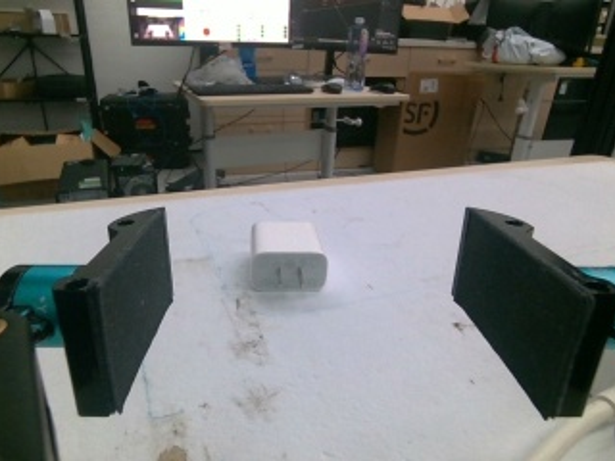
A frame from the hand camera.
**Say how far the point at (469,413) is from the point at (293,156). [m]**
1.90 metres

**So which is further, the point at (487,183) or the point at (489,421)?**
the point at (487,183)

**Check whether the point at (469,413) lies at a greater depth than the point at (446,56). Write 1 for yes and 0 for no.**
0

**Work out whether the point at (348,143) or the point at (29,181) is the more distant one.**
the point at (348,143)

**Depth to the point at (293,156), please. [m]**
2.03 metres

